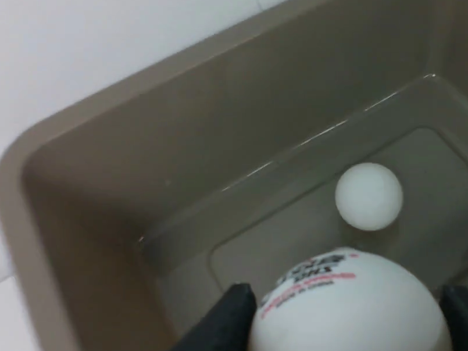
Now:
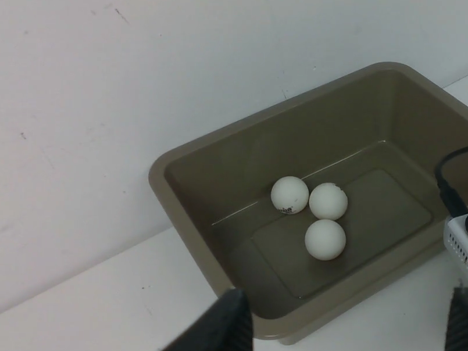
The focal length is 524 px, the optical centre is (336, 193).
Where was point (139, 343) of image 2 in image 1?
out of view
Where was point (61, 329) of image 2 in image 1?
out of view
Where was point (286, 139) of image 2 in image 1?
[265, 88]
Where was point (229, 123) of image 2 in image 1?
[155, 62]
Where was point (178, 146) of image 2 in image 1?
[55, 113]
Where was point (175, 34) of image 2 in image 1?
out of view
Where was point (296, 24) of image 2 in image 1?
out of view
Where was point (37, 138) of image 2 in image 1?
out of view
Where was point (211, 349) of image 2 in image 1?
on the gripper
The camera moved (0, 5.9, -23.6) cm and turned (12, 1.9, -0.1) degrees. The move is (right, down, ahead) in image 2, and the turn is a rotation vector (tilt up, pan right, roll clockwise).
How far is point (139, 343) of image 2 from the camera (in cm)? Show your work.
Same point in image 1: out of view, so can't triangulate
Estimated depth ~ 46.4 cm
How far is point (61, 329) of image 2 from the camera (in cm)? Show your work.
Same point in image 1: out of view, so can't triangulate
Estimated depth ~ 47.5 cm
